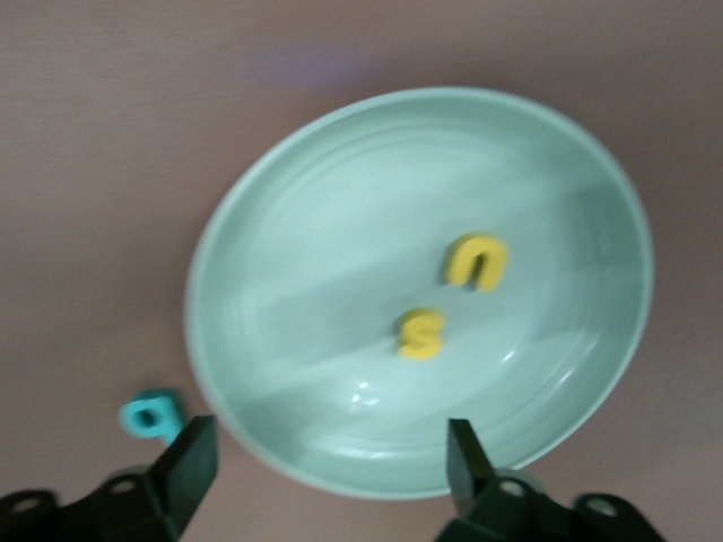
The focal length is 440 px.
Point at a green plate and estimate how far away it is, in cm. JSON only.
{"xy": [418, 288], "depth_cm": 20.5}
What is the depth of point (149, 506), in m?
0.101
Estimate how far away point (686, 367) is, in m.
0.243
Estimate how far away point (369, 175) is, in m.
0.181
